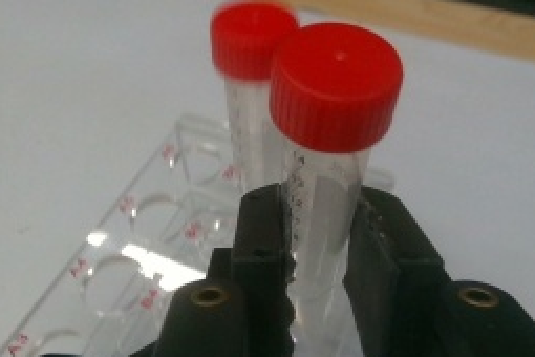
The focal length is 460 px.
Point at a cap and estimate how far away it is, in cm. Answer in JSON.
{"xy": [336, 82], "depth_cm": 5.6}
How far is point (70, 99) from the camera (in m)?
0.281
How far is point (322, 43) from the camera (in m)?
0.061
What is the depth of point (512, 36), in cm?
35.5
